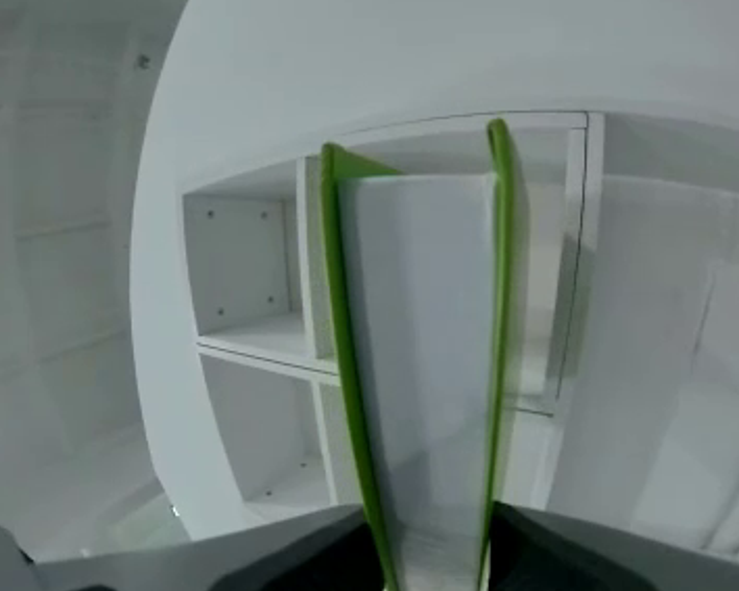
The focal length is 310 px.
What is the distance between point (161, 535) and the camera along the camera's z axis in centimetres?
247.7

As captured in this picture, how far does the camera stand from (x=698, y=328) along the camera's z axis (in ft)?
1.104

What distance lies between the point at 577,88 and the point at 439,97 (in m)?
0.169

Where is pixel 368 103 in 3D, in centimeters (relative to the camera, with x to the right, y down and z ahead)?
(-0.9, -26.9, 42.4)

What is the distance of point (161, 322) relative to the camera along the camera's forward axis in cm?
122.5

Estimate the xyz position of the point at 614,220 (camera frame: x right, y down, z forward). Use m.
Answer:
(0.375, -0.134, 0.405)

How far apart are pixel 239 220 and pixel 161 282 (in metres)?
0.711

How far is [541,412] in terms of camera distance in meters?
0.276

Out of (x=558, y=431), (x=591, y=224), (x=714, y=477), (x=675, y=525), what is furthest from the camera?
(x=675, y=525)

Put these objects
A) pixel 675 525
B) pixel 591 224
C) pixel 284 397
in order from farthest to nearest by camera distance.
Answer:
pixel 284 397, pixel 675 525, pixel 591 224

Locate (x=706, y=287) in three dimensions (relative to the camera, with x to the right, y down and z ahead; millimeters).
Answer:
(515, -37, 326)

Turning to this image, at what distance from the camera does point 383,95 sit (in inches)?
16.12

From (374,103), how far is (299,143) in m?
0.119

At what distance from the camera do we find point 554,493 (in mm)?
494

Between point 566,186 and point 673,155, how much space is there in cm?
19.1

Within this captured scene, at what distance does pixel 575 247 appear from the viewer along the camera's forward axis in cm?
23.7

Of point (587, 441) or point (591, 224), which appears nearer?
point (591, 224)

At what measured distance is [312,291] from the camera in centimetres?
42.4

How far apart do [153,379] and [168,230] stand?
0.852 meters

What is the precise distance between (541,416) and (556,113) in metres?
0.292

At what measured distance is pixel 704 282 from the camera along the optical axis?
328 millimetres

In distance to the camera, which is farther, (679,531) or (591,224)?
(679,531)
